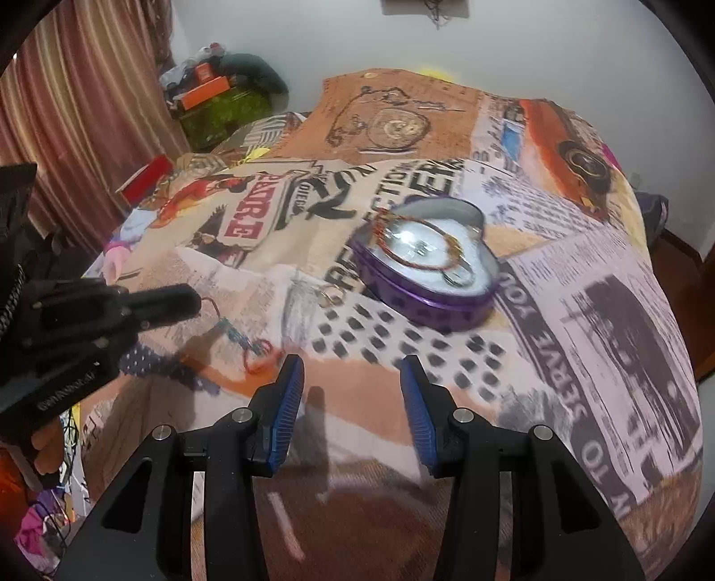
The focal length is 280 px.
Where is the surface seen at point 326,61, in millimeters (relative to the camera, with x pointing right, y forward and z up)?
(-118, 1106, 1288)

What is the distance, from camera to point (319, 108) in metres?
0.57

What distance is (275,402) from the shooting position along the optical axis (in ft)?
0.28

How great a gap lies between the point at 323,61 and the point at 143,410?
168.2 centimetres

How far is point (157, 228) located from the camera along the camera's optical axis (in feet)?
1.02

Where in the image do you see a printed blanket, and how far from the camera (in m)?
(581, 313), 0.149 m

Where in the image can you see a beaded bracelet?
(243, 342)

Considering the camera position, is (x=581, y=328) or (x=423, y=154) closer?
(x=581, y=328)

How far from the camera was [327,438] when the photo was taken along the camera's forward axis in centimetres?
12.2

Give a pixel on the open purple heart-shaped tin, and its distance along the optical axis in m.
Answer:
(424, 268), 0.163 m

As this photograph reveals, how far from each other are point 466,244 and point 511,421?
0.12 metres

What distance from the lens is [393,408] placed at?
0.441 ft

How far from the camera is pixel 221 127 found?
1217 mm

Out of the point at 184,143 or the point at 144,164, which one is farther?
the point at 184,143

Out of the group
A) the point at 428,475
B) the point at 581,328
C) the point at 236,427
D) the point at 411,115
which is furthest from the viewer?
the point at 411,115

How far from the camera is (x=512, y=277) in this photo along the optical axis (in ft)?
0.59

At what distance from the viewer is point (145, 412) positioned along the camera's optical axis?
5.25 inches

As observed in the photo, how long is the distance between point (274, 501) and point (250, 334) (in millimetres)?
105

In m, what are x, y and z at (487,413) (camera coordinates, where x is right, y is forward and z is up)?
(0.075, 0.126, -0.063)

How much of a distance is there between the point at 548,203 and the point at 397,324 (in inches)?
8.42
